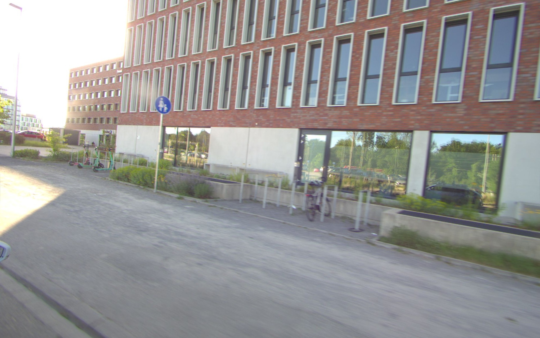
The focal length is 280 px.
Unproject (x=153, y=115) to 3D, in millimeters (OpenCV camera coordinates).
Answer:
(-8271, -4116, 19597)

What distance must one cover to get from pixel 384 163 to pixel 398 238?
584 centimetres

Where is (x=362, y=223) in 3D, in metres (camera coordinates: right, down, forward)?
(2.65, 1.31, 8.07)

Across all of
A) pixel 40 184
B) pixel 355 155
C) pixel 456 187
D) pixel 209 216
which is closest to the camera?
pixel 209 216

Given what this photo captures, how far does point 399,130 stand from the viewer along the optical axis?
10.7m

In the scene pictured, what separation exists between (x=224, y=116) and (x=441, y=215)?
38.6ft

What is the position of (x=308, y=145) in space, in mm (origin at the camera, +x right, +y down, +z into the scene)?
(1724, -1390, 12940)

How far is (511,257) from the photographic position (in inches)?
204

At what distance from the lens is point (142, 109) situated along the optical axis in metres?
20.5

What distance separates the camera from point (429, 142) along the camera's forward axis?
33.0ft

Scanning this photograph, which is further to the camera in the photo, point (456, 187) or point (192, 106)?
point (192, 106)

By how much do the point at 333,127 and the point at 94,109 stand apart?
74.3m

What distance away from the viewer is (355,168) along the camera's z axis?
11.7m

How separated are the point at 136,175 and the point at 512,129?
13.1 meters

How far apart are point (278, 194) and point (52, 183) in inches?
294

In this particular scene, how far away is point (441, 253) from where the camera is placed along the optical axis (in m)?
5.49

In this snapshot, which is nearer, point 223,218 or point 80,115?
point 223,218

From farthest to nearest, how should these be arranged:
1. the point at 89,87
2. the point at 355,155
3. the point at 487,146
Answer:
the point at 89,87 > the point at 487,146 > the point at 355,155

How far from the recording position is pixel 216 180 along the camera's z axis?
10.5 metres

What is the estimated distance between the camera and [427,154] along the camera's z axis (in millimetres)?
10038

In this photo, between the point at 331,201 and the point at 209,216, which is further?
the point at 331,201

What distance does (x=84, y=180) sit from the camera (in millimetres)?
10322

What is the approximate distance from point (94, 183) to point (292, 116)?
339 inches
